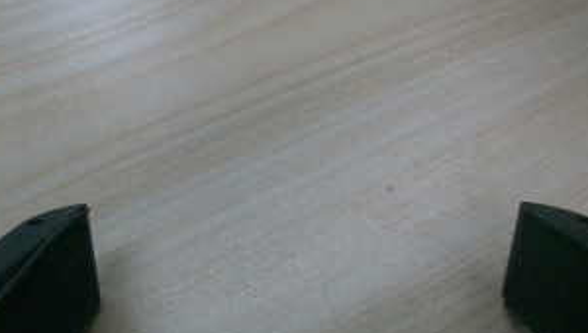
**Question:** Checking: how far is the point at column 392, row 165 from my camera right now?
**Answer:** 13.2 cm.

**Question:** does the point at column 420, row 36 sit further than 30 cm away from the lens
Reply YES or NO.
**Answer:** NO.

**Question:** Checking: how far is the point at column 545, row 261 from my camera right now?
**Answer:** 8.3 cm.

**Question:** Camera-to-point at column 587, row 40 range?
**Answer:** 16.2 cm.

